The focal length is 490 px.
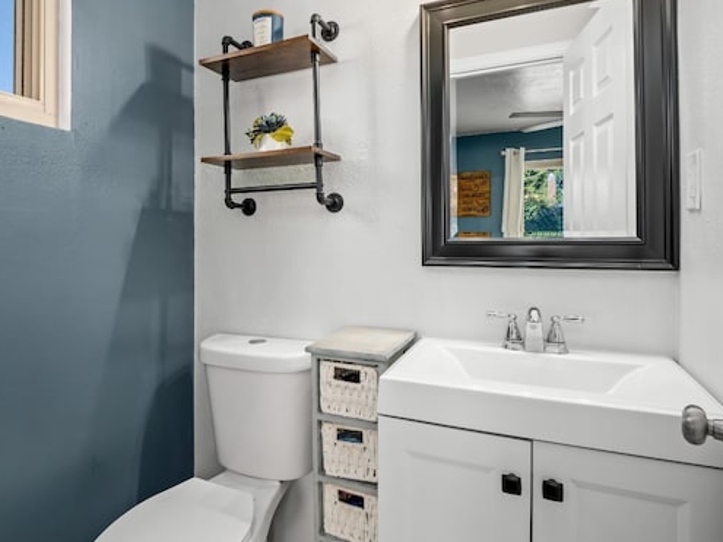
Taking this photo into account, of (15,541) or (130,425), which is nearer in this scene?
(15,541)

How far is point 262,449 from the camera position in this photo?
1.52 m

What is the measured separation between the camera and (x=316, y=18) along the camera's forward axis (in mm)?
1492

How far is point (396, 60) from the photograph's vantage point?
4.97ft

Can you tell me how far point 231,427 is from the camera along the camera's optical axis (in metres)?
1.55

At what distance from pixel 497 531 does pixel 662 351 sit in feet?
2.12

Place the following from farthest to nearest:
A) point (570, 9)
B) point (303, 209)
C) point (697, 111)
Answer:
point (303, 209), point (570, 9), point (697, 111)

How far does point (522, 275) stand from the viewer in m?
1.44

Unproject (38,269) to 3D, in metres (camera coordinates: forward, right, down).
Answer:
(1.23, -0.86, 0.00)

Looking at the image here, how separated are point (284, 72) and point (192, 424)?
4.45 feet

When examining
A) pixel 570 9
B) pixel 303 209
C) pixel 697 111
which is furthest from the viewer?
pixel 303 209

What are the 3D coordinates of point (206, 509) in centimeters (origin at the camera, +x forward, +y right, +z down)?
(136, -43, 66)

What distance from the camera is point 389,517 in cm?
117

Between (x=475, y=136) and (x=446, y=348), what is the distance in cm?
62

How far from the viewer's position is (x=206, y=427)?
1.87m

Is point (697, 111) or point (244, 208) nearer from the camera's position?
point (697, 111)

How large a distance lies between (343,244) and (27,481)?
1097 millimetres

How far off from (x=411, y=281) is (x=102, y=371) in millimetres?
989

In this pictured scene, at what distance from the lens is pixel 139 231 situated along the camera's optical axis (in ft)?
5.16

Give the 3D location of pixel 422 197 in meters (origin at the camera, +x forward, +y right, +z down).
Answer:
(1.49, 0.18, -0.22)

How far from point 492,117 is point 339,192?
1.72 ft

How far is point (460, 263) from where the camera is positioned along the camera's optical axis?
1467 mm

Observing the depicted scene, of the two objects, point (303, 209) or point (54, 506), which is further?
point (303, 209)
